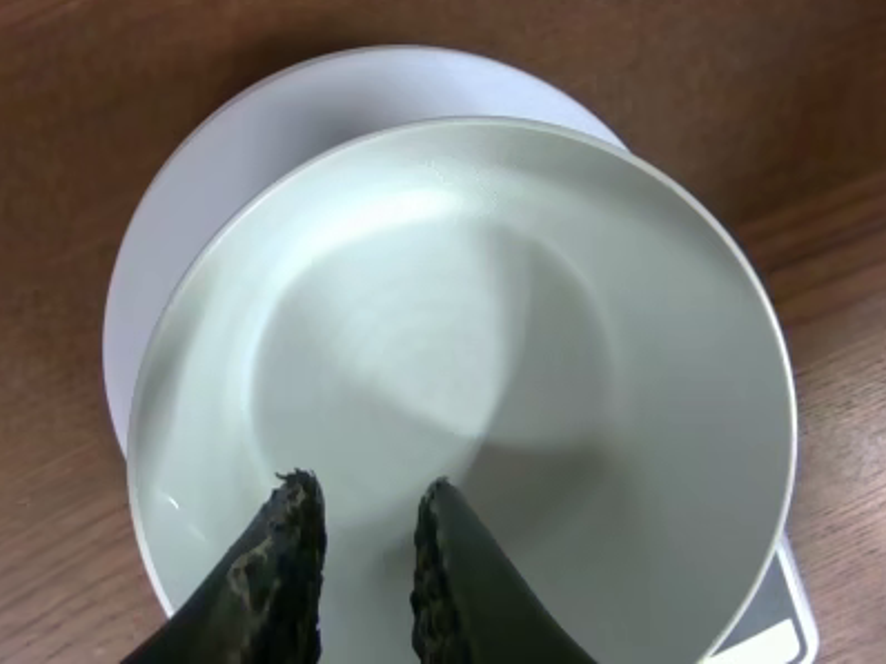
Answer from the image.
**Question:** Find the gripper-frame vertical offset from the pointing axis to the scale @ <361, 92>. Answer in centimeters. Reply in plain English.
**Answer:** The TCP, moving up or down in the tool frame to center on the scale @ <361, 92>, needs to go 3.4 centimeters up.

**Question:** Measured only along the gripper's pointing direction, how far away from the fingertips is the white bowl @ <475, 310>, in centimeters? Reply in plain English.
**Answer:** Along where the gripper points, the separation between its tips and the white bowl @ <475, 310> is 7.9 centimeters.

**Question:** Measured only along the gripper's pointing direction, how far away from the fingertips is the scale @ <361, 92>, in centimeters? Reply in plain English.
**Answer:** Along where the gripper points, the separation between its tips and the scale @ <361, 92> is 9.7 centimeters.

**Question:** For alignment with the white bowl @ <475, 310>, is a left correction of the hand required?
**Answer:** nope

